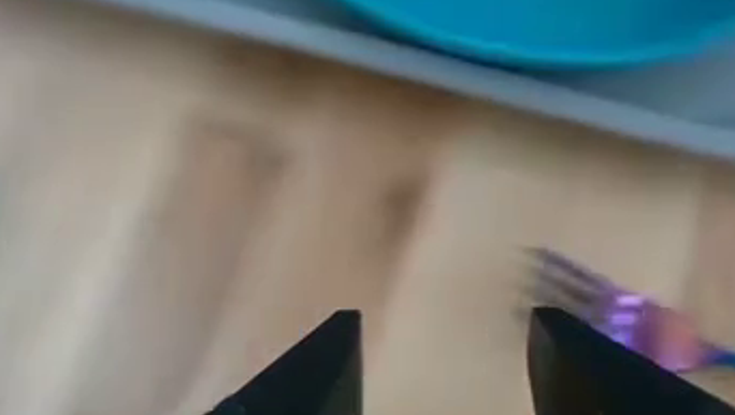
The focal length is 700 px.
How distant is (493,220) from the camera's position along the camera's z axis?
8.85 inches

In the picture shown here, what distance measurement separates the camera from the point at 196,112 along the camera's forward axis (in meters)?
0.23

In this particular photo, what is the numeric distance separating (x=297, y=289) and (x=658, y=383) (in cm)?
14.6

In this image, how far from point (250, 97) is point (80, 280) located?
0.08 m

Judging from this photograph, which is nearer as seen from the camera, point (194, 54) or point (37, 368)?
point (37, 368)

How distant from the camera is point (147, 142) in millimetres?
222

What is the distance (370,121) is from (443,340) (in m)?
0.07

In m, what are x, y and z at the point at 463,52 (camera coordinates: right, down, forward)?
(0.029, -0.047, 0.211)

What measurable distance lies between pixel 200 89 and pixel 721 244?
0.18 meters

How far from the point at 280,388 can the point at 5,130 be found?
181mm

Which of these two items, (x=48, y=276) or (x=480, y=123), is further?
(x=480, y=123)

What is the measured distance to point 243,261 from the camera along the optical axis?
8.43 inches

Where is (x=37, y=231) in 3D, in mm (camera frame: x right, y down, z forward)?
(-99, 7, 211)

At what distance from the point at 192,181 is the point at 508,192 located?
10.1 cm

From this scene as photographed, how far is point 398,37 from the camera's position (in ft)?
0.75

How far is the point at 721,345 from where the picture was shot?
219mm

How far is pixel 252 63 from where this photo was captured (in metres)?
0.23

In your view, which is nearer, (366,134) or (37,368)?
(37,368)

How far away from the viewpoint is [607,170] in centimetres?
23.4

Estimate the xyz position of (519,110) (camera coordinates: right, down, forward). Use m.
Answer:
(0.052, -0.033, 0.237)

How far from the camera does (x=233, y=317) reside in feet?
0.69
